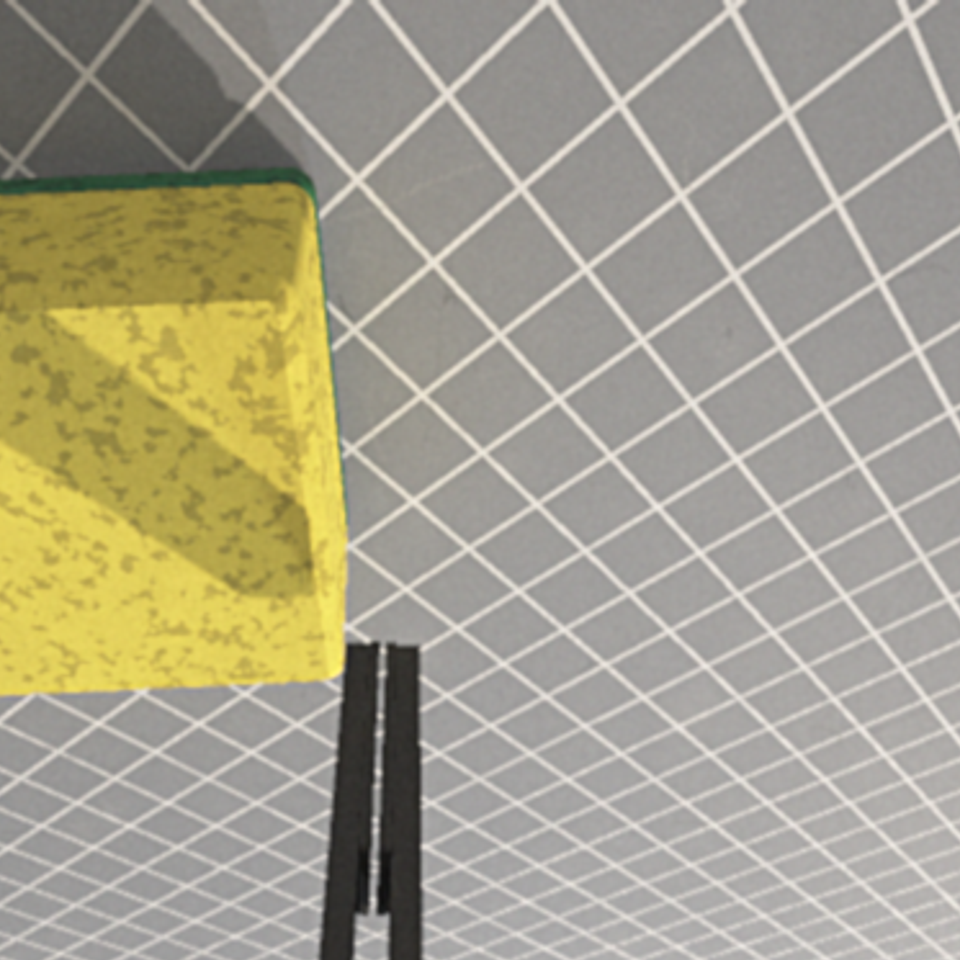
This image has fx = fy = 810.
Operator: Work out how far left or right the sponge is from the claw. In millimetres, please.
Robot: Left 39 millimetres
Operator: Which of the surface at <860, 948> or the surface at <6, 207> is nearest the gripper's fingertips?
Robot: The surface at <6, 207>
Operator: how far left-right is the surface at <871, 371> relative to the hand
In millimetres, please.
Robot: Right 81 millimetres
